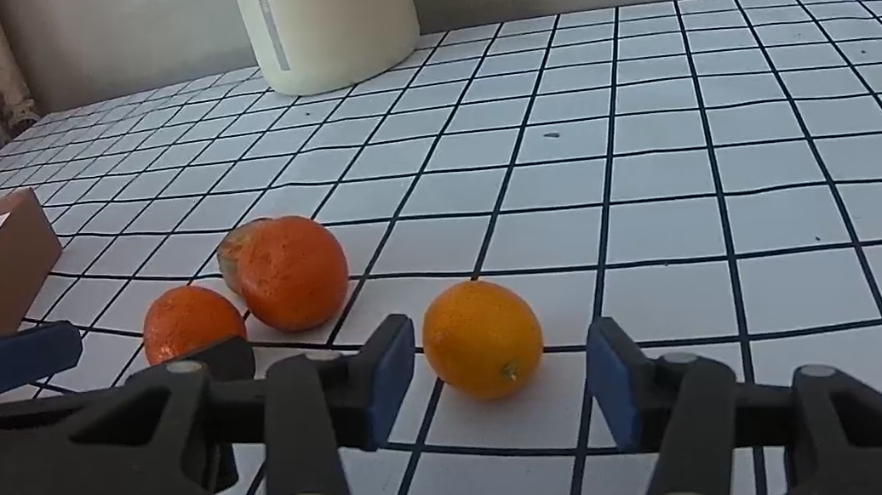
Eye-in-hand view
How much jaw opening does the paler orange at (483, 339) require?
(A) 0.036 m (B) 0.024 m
A
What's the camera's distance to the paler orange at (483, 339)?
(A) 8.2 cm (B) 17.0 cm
B
